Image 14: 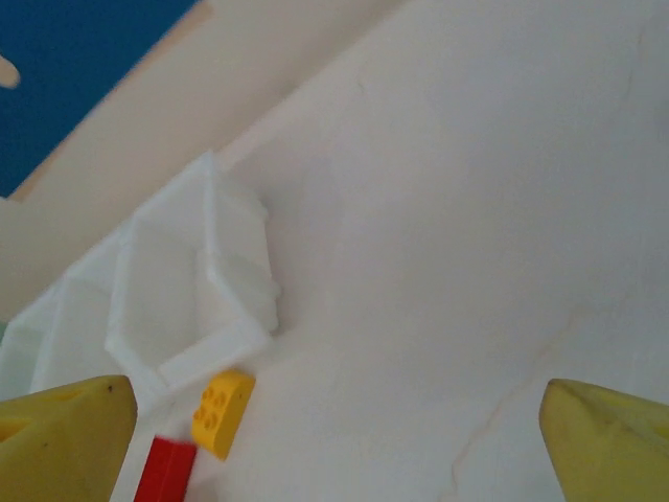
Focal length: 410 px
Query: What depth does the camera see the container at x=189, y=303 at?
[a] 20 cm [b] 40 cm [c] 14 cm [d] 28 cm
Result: b
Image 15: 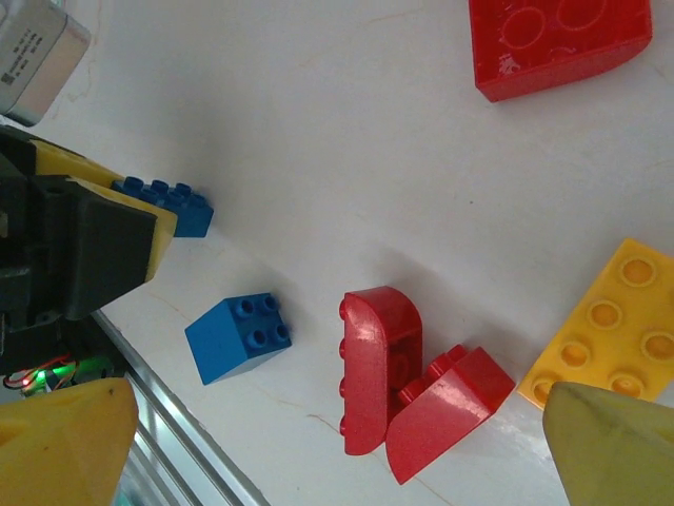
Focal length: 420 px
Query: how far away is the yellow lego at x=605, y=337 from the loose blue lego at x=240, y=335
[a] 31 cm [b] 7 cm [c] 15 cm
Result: c
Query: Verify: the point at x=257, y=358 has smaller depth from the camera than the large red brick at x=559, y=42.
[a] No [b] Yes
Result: a
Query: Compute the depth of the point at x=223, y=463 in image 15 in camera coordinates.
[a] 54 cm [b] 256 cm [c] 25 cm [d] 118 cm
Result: c
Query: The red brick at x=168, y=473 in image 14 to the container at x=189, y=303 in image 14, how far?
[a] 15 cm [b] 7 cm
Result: a
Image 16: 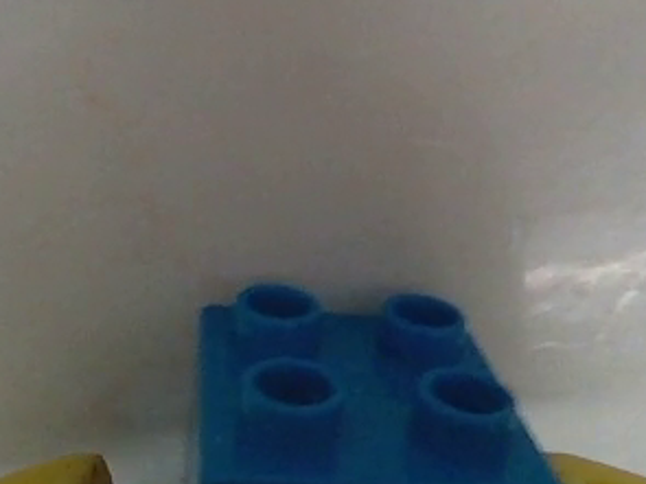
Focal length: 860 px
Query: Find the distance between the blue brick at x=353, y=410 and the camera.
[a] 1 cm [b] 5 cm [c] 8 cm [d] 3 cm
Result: c
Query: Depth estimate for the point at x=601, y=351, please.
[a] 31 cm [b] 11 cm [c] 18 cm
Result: b
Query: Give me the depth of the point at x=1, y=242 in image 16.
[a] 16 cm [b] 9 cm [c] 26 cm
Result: b
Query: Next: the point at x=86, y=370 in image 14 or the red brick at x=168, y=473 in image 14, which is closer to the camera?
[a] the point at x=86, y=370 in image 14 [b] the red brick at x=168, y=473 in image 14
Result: b
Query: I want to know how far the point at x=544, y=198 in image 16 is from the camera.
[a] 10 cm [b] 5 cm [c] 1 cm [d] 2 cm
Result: a
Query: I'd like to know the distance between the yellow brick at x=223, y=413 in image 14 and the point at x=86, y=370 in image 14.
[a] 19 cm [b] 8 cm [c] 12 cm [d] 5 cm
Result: a
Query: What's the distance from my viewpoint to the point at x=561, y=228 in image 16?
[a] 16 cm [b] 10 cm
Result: b
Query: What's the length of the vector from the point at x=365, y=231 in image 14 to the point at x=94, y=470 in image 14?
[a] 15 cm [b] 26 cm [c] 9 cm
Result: b
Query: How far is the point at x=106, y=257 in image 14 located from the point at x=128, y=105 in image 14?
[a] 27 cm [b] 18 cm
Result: b
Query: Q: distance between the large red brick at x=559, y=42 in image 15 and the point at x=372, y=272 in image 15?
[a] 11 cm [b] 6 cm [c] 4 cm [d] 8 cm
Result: a
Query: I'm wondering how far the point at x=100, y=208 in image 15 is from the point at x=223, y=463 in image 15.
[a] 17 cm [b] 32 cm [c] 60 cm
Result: a
